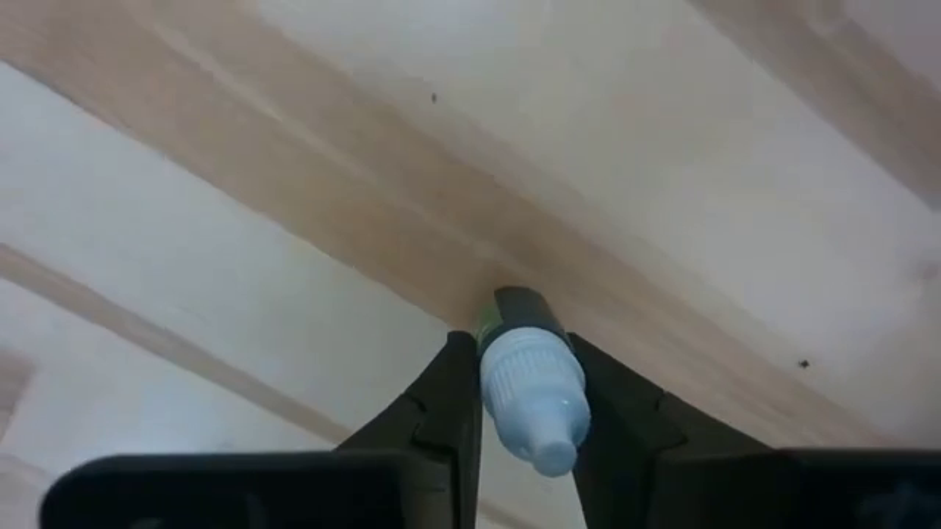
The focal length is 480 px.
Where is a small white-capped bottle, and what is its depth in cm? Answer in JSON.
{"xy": [534, 390], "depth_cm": 7.7}
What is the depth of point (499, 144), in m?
0.109
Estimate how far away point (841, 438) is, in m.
0.139
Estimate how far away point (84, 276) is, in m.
0.110
